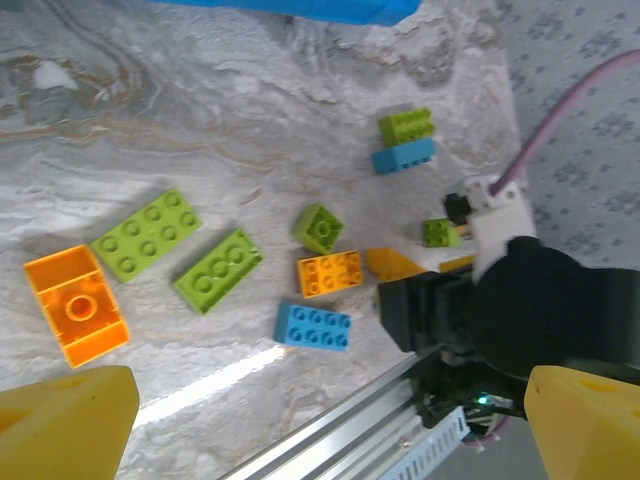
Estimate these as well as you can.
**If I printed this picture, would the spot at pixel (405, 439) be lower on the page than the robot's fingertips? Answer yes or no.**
Yes.

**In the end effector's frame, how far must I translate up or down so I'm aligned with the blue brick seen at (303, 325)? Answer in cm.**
The up/down offset of the blue brick seen at (303, 325) from the tool axis, in the tool frame, is 12.6 cm down.

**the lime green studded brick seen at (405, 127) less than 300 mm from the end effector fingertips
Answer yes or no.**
no

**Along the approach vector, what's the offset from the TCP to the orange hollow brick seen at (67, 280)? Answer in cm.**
The orange hollow brick seen at (67, 280): 10.7 cm.

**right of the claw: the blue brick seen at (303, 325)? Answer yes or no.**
no

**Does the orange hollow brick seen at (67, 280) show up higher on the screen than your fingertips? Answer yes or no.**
Yes.

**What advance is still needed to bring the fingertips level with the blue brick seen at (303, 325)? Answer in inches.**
7.4 in in the pointing direction.

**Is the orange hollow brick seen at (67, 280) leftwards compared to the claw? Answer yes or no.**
yes

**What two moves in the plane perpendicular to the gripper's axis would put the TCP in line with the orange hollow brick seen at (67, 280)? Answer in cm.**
Move 14.0 cm to the left and 3.7 cm down.

